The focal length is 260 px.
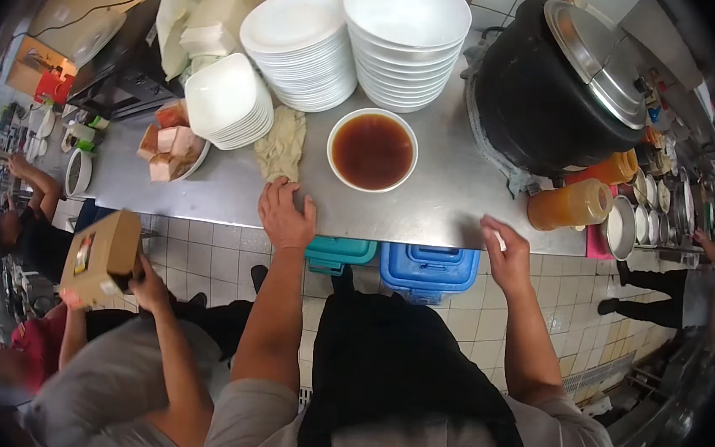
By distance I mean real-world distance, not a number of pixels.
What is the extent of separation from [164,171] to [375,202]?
483 mm

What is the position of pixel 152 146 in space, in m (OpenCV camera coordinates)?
(-0.487, -0.184, 0.457)

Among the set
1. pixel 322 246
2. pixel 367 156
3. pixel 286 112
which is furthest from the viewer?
pixel 322 246

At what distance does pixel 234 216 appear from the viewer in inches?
22.37

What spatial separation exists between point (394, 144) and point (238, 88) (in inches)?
12.16

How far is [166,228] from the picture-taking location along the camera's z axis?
55.31 inches

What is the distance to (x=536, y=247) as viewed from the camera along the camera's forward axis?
51.8 cm

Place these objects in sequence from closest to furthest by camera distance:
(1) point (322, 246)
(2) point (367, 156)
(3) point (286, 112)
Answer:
(2) point (367, 156)
(3) point (286, 112)
(1) point (322, 246)

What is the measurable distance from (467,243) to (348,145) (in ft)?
1.062

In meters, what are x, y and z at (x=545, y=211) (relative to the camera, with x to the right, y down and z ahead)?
(0.403, -0.024, 0.450)

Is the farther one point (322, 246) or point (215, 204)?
point (322, 246)

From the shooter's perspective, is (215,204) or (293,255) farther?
(215,204)

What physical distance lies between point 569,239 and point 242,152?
83.9cm

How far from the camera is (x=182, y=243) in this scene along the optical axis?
1417 mm

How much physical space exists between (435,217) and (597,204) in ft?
1.101

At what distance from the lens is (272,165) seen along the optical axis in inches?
21.03

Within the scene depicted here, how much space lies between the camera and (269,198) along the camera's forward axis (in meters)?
0.504

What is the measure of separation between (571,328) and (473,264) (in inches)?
53.95

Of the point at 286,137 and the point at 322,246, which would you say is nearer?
the point at 286,137

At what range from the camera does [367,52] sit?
35.0 centimetres

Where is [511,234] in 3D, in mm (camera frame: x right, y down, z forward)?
(256, 19, 378)

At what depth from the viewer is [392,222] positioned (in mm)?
529

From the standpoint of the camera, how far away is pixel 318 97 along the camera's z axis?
473mm
